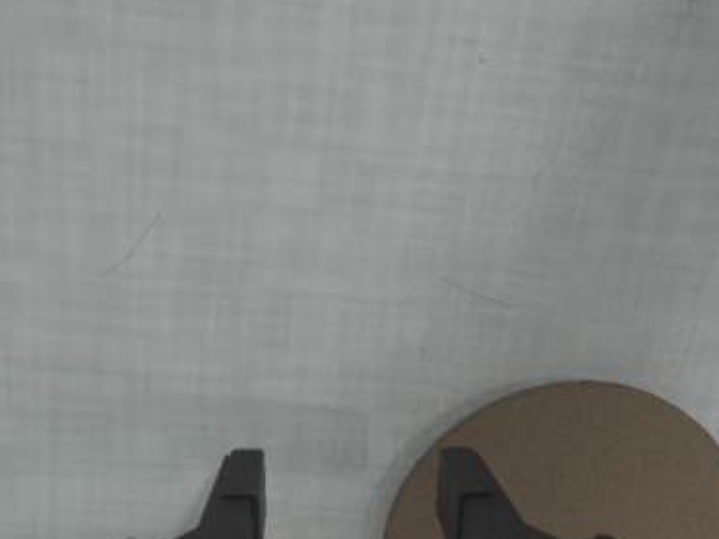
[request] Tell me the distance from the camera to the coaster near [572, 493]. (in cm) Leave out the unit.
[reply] 17.0
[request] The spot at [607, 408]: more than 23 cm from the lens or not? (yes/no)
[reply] no
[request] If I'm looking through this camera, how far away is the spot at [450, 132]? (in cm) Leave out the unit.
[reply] 15.0
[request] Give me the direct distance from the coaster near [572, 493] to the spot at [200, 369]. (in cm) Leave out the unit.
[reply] 10.2
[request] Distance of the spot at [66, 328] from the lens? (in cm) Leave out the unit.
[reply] 14.7
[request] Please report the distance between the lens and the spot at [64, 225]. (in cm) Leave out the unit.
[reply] 14.3
